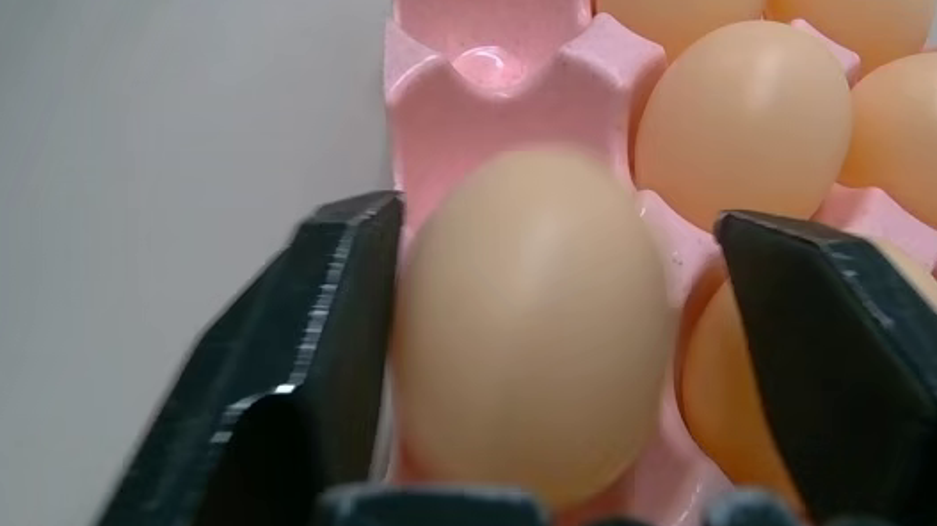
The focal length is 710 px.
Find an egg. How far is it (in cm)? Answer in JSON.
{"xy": [539, 326], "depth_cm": 8.1}
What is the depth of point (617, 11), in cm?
15.7
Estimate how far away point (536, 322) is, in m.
0.081
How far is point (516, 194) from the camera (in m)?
0.092
